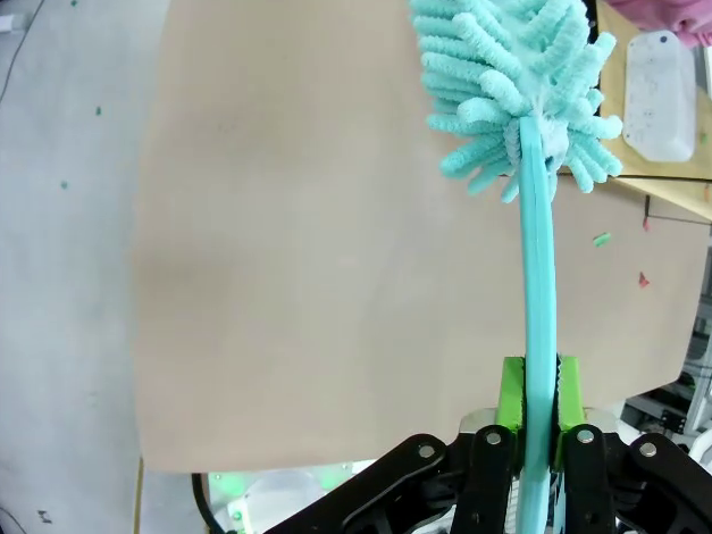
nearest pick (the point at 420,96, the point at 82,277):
The point at 420,96.
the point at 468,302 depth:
53cm.
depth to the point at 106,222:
116cm.
